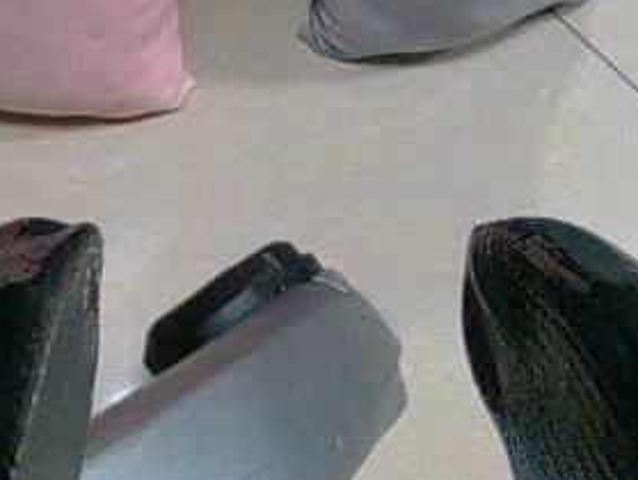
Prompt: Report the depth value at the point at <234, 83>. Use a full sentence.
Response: The picture puts the point at <234, 83> at a depth of 70.6 cm.

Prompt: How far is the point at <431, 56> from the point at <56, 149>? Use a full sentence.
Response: The direct distance between the point at <431, 56> and the point at <56, 149> works out to 30.3 cm.

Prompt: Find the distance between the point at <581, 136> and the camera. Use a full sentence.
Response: The distance between the lens and the point at <581, 136> is 76.4 cm.

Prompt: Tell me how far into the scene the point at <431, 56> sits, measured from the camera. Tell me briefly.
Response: The depth of the point at <431, 56> is 74.6 cm.

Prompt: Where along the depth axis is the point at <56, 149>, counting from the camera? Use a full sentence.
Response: In camera coordinates, the point at <56, 149> has a depth of 67.1 cm.

